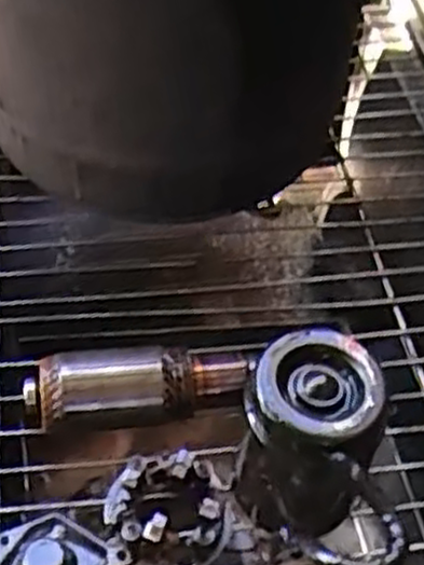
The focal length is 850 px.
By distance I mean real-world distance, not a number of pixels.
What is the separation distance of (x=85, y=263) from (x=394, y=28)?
0.41 m

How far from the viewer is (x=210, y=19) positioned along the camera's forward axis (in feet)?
1.58

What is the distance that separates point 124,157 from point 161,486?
0.700 ft

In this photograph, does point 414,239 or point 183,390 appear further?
point 414,239

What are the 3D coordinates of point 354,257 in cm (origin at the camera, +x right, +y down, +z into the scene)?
(10.5, -1.9, 63.9)

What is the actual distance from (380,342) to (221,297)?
11.4 centimetres

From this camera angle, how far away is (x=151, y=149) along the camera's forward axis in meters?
0.56

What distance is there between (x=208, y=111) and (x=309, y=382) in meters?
0.19

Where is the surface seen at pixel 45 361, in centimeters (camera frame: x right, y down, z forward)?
(-10.4, 4.9, 52.7)

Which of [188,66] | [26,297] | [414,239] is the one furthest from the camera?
[414,239]

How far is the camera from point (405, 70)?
0.80m

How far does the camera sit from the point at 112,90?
1.715 feet

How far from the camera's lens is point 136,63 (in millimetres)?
502

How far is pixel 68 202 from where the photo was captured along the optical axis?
2.112ft

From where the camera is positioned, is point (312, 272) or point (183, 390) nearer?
point (183, 390)

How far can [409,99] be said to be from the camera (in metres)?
0.75

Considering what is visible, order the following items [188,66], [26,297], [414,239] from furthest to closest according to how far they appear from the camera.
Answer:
[414,239] > [26,297] > [188,66]

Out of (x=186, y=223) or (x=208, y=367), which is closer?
(x=208, y=367)

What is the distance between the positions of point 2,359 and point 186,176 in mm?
179

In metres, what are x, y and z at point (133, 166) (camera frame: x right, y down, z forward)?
(-0.054, -0.079, 0.571)

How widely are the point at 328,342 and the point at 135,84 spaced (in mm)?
197

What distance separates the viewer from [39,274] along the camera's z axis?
1.994 feet

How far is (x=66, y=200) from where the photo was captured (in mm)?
644
